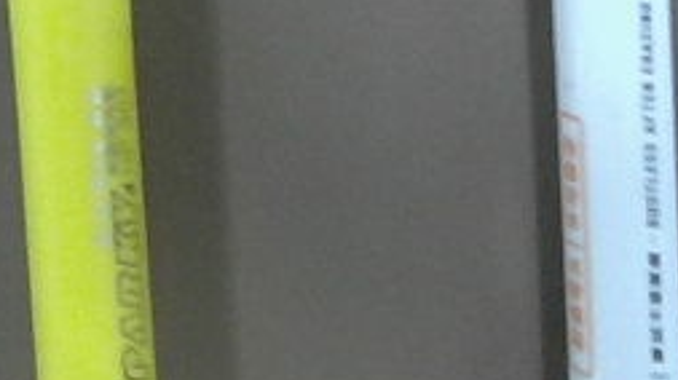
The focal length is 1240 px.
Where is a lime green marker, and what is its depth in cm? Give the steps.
Location: (71, 25)
Edges: (29, 283), (147, 274)
Apparent size = sqrt((147 - 29)**2 + (283 - 274)**2) = 118 px
Real size ~ 1.5 cm
Depth = focal length * real size / apparent size = 1240 * 1.5 / 118 = 15.8 cm
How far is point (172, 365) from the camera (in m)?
0.175
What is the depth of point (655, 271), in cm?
15.9
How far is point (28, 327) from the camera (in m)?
0.175
